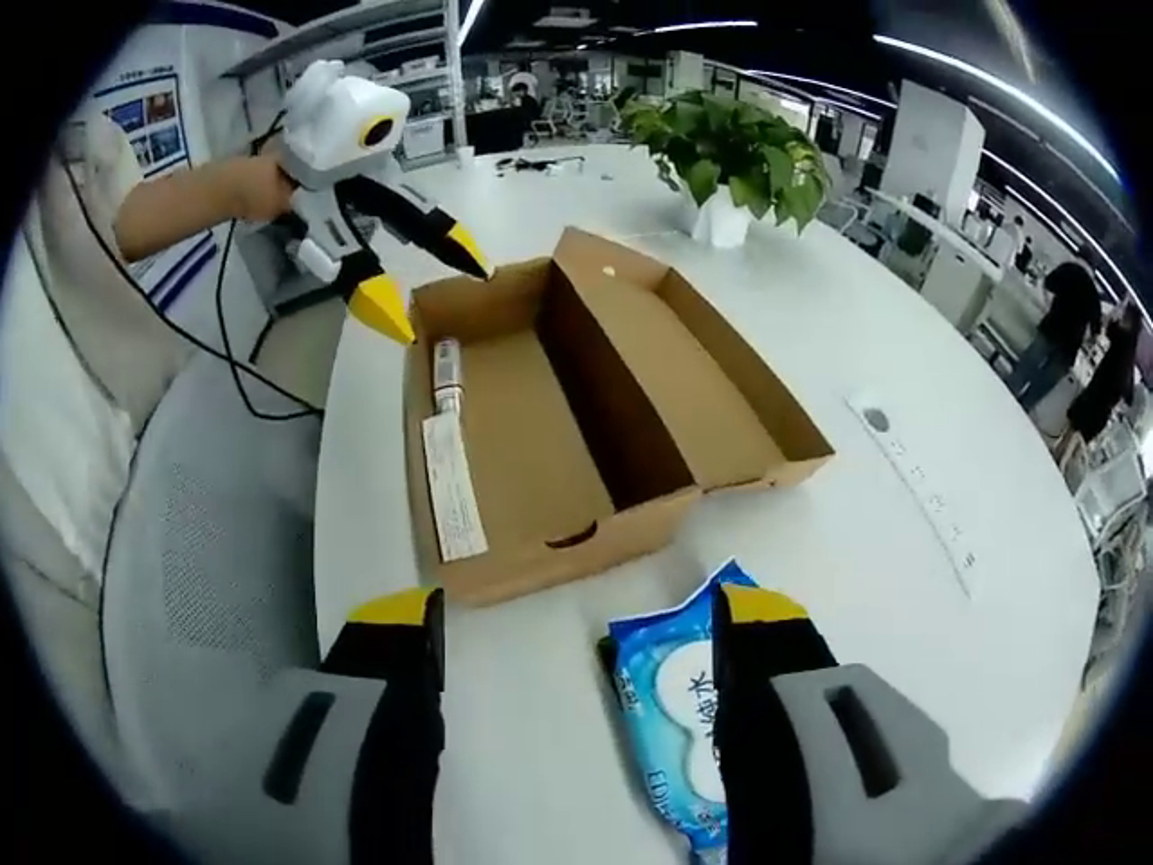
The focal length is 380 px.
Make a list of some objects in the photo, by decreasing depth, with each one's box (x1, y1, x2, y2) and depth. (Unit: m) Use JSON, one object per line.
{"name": "office chair", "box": [530, 97, 564, 144], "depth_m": 4.359}
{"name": "office chair", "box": [816, 153, 867, 234], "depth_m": 1.929}
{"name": "green potted plant", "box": [622, 90, 829, 247], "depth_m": 0.446}
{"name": "brown cardboard box", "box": [405, 229, 832, 604], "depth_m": 0.306}

